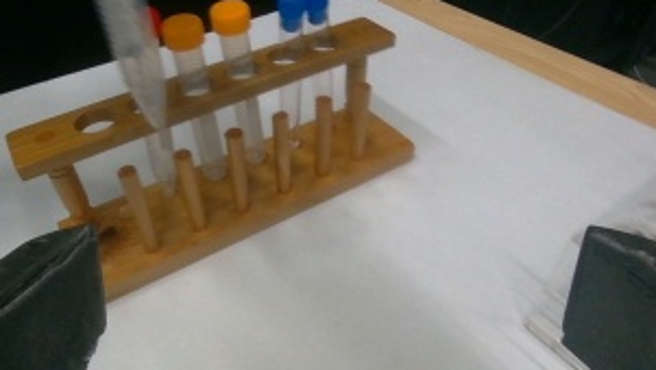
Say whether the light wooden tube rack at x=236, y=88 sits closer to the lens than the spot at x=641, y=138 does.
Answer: Yes.
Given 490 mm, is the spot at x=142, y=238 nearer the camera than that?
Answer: Yes.
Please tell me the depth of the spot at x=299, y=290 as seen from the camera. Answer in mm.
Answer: Around 269 mm.
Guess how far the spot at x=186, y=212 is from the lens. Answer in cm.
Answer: It's about 29.4 cm away.
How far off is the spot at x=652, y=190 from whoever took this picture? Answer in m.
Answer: The camera is 0.232 m from the spot at x=652, y=190.
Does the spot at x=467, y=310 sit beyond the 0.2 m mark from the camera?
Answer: Yes.
